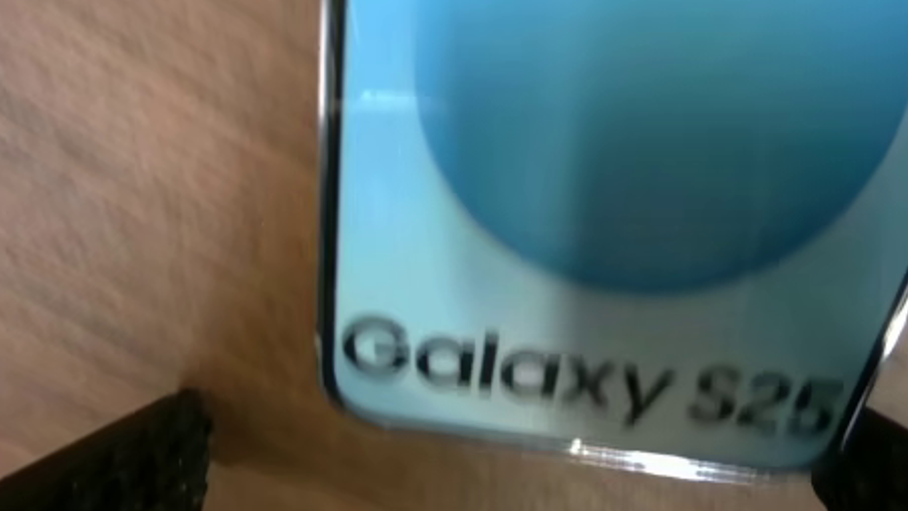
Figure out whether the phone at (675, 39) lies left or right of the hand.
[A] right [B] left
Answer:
[A]
